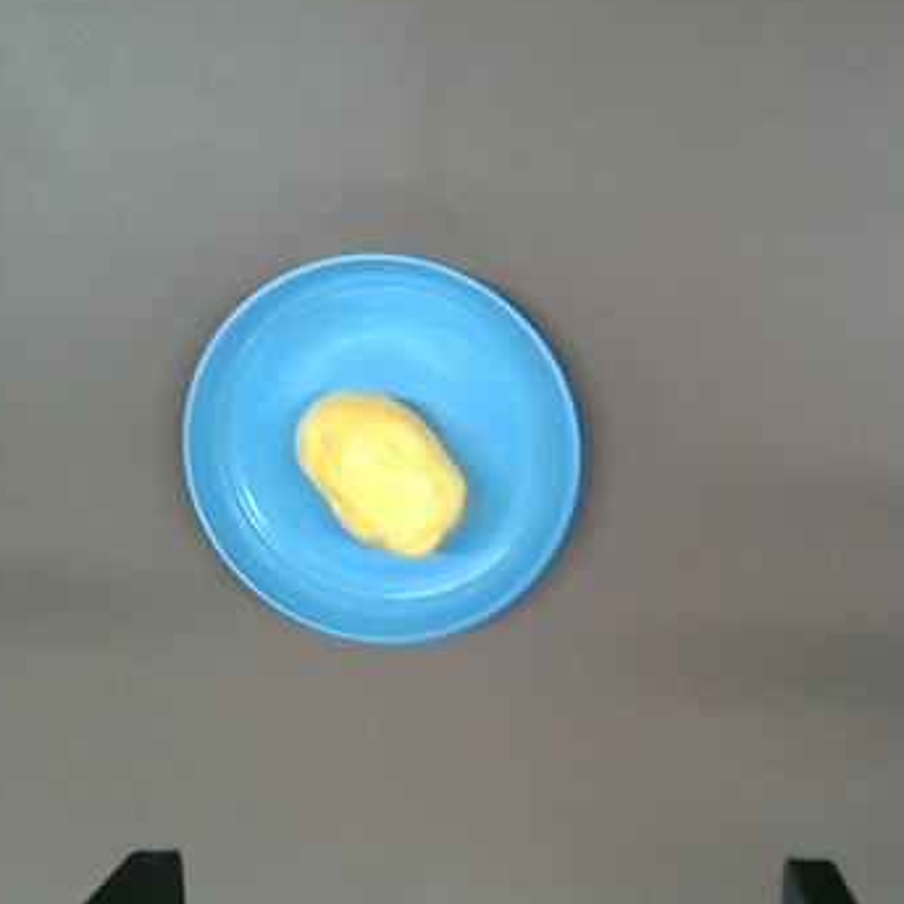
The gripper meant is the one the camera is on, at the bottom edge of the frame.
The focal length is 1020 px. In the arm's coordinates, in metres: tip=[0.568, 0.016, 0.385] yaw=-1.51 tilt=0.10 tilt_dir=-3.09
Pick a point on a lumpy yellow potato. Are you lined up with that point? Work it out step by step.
Lumpy yellow potato: at (384, 474)
Spot straight below the gripper: (530, 471)
Offset right in the picture ≈ -0.068 m
Offset up in the picture ≈ 0.007 m
Picture right, in the arm's axes = (cos(yaw), sin(yaw)) = (cos(-1.51), sin(-1.51)) = (0.061, -0.998)
Picture up, in the arm's axes = (-sin(yaw), cos(yaw)) = (0.998, 0.061)
Move = offset right * picture right + offset up * picture up = -0.068 * (0.061, -0.998) + 0.007 * (0.998, 0.061) = (0.003, 0.068) m
Goal = tip + move = (0.568, 0.016) + (0.003, 0.068) = (0.571, 0.084) m
Distance to move = sqrt(0.003^2 + 0.068^2) = 0.068 m
Lined up (within 0.02 m)? 0.068 >= 0.02, so no
